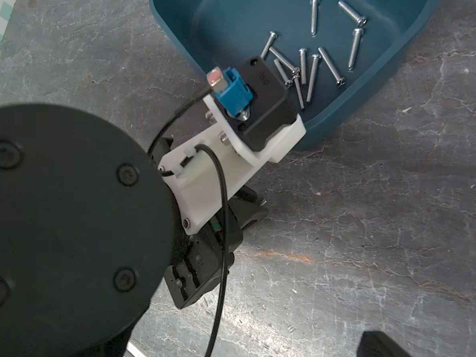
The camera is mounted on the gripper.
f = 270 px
(1) The teal storage box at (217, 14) — how far ahead of the fingertips along the approach axis in centimetres? Round it. Leave out the unit.
Solution: 32
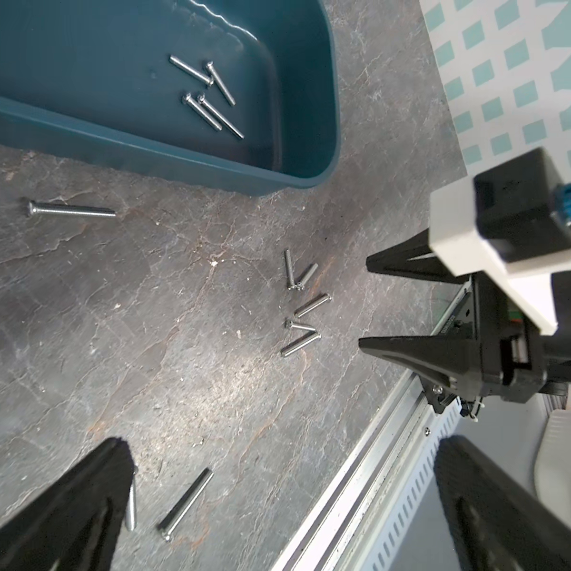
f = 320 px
(2) The screw at (187, 98) — how far ahead of the fingertips along the approach axis in centimetres? Round it. Leave out the unit.
Solution: 20
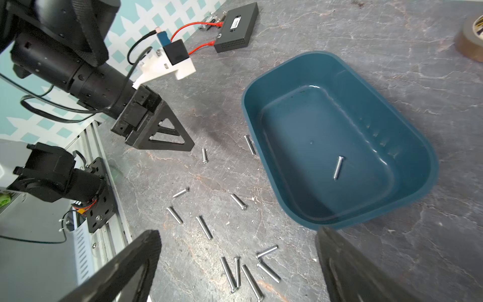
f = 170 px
(3) The dark teal plastic storage box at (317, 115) — how far ahead of the fingertips along the approach axis in centimetres? Round it. Leave out the unit.
Solution: 23
